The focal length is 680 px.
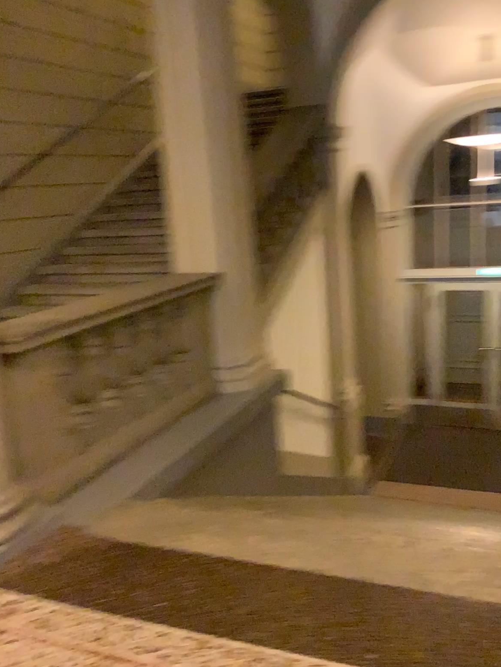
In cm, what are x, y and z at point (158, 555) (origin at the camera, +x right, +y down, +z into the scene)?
(-38, 91, 280)

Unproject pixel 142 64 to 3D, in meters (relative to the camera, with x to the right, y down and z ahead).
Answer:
(-0.73, -1.83, 4.66)

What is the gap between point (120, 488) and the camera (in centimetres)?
354

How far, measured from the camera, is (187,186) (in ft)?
15.6

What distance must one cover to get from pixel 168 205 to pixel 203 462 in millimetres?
1797

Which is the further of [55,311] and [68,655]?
[55,311]

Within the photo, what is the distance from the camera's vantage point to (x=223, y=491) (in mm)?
4196

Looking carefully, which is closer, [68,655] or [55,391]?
[68,655]

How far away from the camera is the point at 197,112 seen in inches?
184

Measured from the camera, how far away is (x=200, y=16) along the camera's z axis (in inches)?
181

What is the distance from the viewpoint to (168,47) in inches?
179

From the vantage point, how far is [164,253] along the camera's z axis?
16.0 feet

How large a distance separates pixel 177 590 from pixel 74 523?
2.69 feet

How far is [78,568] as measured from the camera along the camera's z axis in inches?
108

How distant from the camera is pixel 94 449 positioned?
12.5ft

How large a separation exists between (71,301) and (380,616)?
7.60 ft

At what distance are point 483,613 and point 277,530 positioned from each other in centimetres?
94

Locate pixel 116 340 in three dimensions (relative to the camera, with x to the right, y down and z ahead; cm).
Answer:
(-80, 4, 413)

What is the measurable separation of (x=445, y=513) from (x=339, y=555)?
662mm

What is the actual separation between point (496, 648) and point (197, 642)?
3.13 feet
